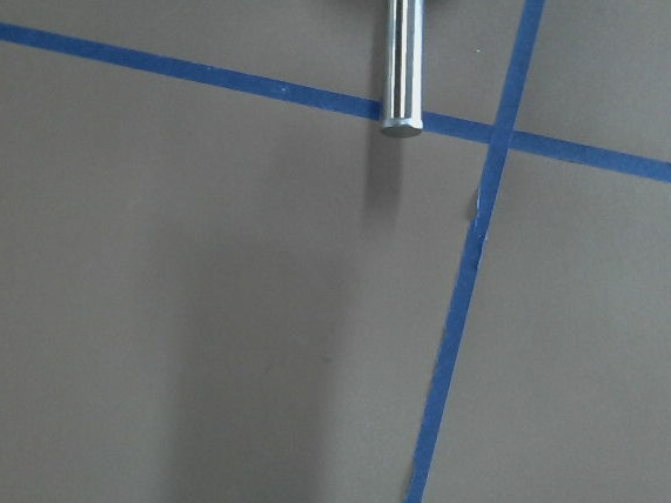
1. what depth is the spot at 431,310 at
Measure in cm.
Roughly 29.3cm.
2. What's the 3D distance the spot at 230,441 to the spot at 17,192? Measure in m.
Roughly 0.186m.
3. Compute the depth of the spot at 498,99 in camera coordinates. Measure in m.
Roughly 0.284m.
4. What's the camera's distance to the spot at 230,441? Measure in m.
Roughly 0.305m.
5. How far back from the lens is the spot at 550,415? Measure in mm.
Roughly 291mm.
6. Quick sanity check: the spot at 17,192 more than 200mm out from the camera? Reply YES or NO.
YES.
